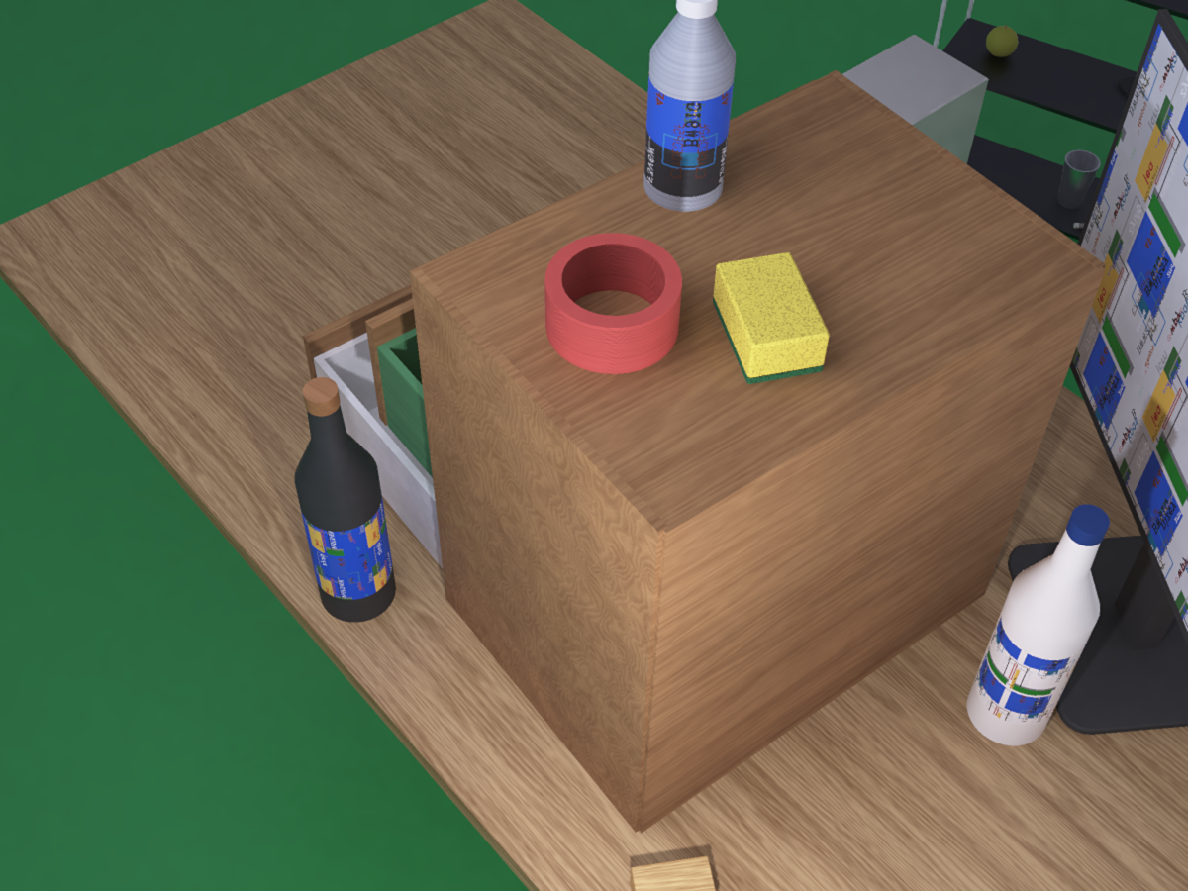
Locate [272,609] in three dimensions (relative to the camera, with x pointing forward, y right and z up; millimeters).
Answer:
(2476, -533, -272)

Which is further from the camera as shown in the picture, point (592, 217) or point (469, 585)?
point (469, 585)

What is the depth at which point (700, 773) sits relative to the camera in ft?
4.393

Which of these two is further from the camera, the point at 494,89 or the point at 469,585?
the point at 494,89

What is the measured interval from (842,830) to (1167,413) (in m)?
0.473

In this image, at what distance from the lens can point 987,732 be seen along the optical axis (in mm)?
1405

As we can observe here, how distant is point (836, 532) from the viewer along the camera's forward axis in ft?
3.864

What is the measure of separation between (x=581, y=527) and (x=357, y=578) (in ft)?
1.285

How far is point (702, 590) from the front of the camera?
3.590 feet

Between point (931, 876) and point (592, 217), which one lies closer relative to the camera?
point (592, 217)

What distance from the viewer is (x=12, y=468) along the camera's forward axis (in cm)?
266.3

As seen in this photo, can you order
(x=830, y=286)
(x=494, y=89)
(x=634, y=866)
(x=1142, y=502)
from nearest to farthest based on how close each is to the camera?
(x=830, y=286)
(x=634, y=866)
(x=1142, y=502)
(x=494, y=89)

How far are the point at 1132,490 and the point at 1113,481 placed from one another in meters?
0.205

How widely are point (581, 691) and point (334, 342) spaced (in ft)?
1.619

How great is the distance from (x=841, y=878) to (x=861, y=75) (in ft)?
5.944

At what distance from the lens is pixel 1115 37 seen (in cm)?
356.0

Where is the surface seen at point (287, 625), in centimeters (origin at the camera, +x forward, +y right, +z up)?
(245.7, -50.4, -29.6)

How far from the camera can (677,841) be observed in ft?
4.391

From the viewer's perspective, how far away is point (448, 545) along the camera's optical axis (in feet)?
4.633

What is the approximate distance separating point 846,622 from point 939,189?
0.383m

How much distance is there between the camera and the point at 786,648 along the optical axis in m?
1.273

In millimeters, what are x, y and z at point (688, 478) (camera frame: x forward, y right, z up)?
(1032, 65, -23)

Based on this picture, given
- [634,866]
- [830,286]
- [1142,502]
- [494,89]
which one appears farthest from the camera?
[494,89]
